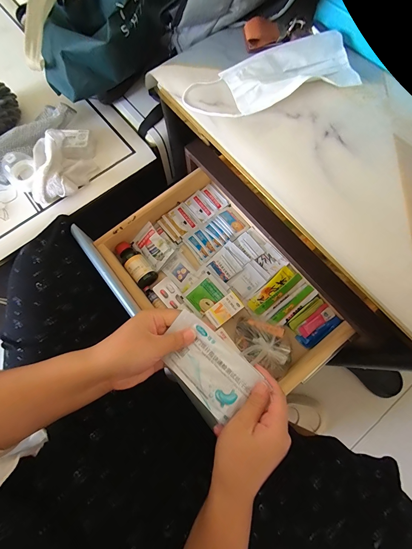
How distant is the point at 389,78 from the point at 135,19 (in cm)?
37.7

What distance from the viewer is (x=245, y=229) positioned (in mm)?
552

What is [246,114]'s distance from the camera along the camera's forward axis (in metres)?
0.350

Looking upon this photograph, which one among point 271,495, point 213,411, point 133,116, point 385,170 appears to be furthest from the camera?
point 133,116

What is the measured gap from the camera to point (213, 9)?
0.351 metres

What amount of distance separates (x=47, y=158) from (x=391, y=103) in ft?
1.732

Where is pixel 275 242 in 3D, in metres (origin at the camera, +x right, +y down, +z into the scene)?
(0.141, -0.064, 0.544)

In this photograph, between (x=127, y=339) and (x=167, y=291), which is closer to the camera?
(x=127, y=339)

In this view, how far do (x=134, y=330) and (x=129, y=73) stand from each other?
464 millimetres

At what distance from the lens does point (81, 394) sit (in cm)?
28.4

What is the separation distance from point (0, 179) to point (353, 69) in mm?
594

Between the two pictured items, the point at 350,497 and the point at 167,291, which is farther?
the point at 167,291

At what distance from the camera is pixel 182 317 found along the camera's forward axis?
310mm

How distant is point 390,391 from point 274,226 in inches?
23.27

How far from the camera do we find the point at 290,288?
512mm

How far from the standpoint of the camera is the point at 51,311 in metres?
0.425

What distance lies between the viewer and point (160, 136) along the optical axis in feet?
1.740

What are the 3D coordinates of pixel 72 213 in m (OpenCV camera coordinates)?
(-0.243, -0.111, 0.490)

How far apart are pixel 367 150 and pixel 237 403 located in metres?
0.338

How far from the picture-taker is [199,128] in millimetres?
366

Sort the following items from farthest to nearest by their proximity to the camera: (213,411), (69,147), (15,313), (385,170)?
(69,147) > (15,313) > (385,170) > (213,411)

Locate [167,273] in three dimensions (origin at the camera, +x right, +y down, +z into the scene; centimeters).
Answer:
(-7.8, -0.2, 53.9)

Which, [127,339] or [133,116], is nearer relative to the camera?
[127,339]
